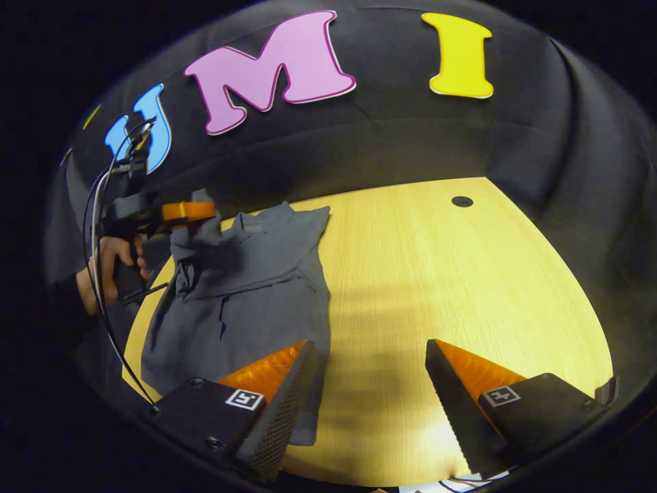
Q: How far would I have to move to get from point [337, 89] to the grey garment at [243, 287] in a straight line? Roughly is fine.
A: Between point [337, 89] and the grey garment at [243, 287], the distance is 50cm.
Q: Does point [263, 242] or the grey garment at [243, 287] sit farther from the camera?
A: Comparing point [263, 242] with the grey garment at [243, 287], the object at greater depth is point [263, 242].
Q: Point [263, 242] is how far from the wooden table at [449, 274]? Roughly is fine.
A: The direct distance between the wooden table at [449, 274] and point [263, 242] works out to 43cm.
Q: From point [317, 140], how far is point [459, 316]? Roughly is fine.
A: Measured in 3D, the distance from point [317, 140] to point [459, 316] is 50cm.
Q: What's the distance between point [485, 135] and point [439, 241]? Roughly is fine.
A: The direct distance between point [485, 135] and point [439, 241] works out to 36cm.
